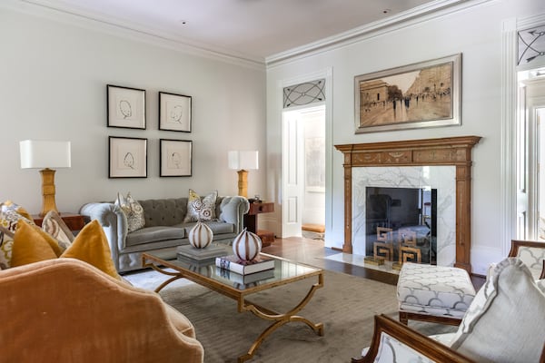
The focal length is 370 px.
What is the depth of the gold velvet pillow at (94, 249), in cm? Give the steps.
Endpoints: (60, 256), (120, 278)
Real span ~ 21.4 cm
Apparent span = sqrt((120 - 60)**2 + (278 - 256)**2) = 64 px
Depth = focal length * real span / apparent span = 370 * 21.4 / 64 = 123.7 cm
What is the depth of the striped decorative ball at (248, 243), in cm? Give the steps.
Endpoints: (236, 257), (257, 235)
Real span ~ 20.2 cm
Apparent span = sqrt((257 - 236)**2 + (257 - 235)**2) = 30 px
Depth = focal length * real span / apparent span = 370 * 20.2 / 30 = 249.1 cm
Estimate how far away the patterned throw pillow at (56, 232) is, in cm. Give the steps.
Endpoints: (44, 216), (72, 242)
Real span ~ 23.6 cm
Apparent span = sqrt((72 - 44)**2 + (242 - 216)**2) = 38 px
Depth = focal length * real span / apparent span = 370 * 23.6 / 38 = 229.8 cm
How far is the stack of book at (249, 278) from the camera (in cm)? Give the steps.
Endpoints: (216, 274), (274, 274)
Real span ~ 37.5 cm
Apparent span = 274 - 216 = 58 px
Depth = focal length * real span / apparent span = 370 * 37.5 / 58 = 239.2 cm
